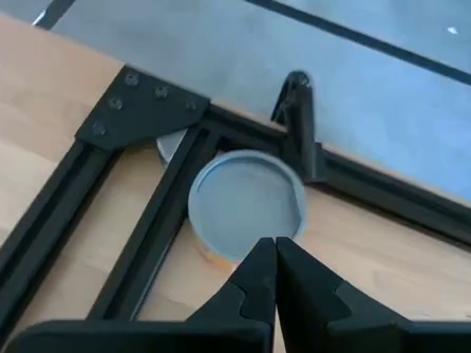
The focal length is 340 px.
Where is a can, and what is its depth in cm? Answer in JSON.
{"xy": [245, 199], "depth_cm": 18.7}
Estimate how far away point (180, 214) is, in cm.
19.1
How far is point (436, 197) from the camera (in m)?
0.222
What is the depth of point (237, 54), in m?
1.379
